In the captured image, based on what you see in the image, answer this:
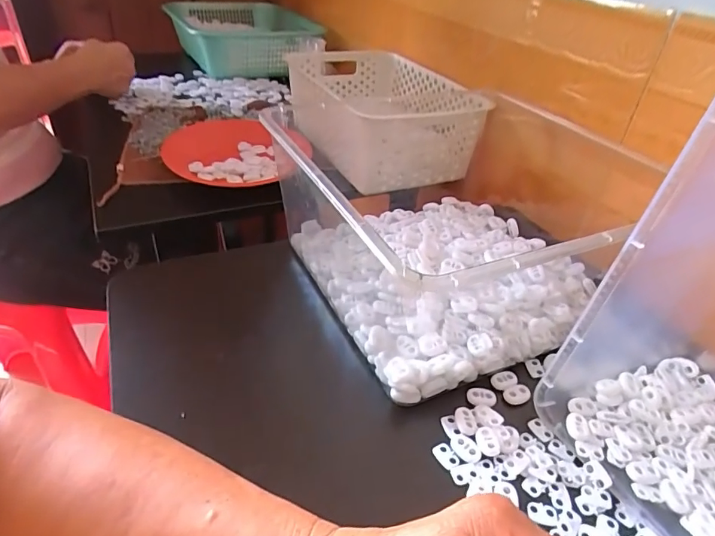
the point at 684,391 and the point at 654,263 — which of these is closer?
the point at 654,263

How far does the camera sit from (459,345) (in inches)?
14.75

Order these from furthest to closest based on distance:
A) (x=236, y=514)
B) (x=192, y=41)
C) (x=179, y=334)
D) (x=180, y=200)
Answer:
(x=192, y=41) > (x=180, y=200) > (x=179, y=334) > (x=236, y=514)

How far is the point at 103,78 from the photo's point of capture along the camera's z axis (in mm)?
752

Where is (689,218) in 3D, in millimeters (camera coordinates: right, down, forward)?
(203, -30, 286)

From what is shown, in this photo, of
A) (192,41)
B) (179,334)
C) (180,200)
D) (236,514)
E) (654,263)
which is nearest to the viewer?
(236,514)

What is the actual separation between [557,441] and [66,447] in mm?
314

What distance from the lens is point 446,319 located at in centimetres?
39.1

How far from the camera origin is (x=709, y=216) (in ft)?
0.964

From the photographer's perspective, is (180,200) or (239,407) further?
(180,200)

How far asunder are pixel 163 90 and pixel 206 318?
1.998 ft

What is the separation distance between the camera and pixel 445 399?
1.213 ft

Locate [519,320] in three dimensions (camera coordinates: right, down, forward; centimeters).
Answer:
(13.8, 4.5, 40.0)

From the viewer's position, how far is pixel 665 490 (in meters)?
0.304

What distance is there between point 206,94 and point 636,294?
815 mm

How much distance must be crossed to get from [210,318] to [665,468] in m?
0.381

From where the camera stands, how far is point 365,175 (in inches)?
25.20

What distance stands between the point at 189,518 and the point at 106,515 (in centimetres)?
4.1

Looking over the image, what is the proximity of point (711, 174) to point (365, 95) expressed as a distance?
0.675 metres

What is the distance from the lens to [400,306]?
40.2cm

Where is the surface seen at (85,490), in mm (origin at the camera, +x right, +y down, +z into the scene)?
(-133, 109, 229)

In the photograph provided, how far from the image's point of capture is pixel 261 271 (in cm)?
48.2

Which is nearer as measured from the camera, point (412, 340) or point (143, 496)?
point (143, 496)
